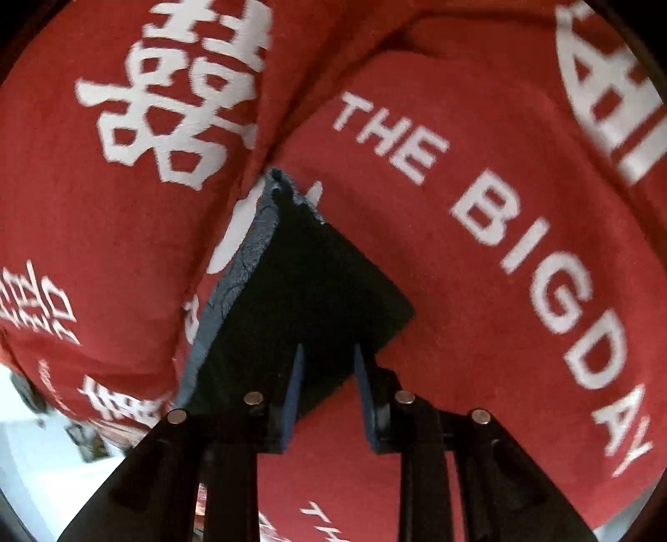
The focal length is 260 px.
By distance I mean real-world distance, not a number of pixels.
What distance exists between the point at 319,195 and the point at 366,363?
111 millimetres

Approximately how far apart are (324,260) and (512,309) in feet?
0.328

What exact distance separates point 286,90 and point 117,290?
0.957ft

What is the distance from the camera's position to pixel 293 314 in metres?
0.158

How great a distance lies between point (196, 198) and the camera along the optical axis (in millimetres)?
217

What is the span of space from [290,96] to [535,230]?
189mm

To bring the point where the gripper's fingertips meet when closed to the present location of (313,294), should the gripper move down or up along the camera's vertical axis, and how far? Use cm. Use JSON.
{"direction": "up", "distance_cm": 2.9}

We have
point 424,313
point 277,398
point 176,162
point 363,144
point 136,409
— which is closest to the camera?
point 277,398

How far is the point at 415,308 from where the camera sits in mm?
117

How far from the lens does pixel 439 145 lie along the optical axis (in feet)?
0.353

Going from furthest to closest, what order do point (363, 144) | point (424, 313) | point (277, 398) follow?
point (363, 144) → point (424, 313) → point (277, 398)

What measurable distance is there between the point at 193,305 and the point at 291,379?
289 millimetres

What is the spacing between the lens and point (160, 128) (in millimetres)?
145

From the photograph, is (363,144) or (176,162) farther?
(176,162)

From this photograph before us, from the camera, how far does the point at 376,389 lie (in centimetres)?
8.5

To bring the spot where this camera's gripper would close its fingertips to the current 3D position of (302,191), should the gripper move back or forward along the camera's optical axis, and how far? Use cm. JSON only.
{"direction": "forward", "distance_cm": 4.4}

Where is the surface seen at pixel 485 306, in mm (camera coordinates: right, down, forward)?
(66, 10, 94)

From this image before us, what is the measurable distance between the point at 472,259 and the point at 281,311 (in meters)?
0.117

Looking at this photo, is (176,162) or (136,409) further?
(136,409)

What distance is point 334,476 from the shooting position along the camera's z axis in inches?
5.98

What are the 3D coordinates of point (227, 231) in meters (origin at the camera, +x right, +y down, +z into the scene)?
(-0.102, -0.052, 0.244)

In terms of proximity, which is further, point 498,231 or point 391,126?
point 391,126

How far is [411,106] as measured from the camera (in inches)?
4.56

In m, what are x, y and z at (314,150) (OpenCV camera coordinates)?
(-0.009, -0.093, 0.165)

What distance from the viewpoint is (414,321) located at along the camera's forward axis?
0.117 metres

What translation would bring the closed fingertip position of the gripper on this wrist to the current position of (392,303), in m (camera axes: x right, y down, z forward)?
(0.030, -0.026, -0.007)

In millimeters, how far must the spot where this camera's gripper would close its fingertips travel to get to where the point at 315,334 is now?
21
